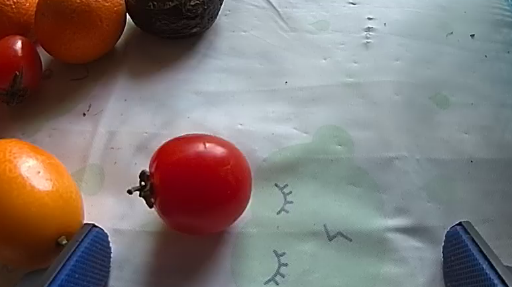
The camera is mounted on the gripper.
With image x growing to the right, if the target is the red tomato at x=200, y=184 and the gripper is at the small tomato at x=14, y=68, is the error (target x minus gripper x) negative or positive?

Positive.

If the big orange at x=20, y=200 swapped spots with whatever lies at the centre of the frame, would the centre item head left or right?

Left.

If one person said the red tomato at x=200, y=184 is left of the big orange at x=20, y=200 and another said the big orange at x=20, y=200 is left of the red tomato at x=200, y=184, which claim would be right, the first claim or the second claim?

The second claim.

